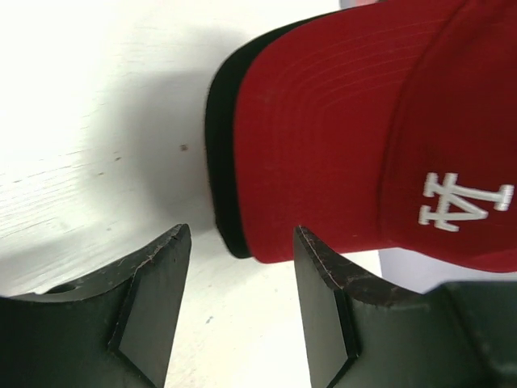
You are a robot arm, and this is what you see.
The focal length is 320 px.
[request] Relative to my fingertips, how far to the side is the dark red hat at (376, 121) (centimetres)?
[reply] 6.9 cm to the right
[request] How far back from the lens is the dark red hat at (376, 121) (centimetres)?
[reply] About 16.3 cm
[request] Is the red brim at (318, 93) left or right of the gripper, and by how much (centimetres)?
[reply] 3.9 cm to the right
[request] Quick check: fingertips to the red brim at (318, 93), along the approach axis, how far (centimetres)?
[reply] About 6.2 cm
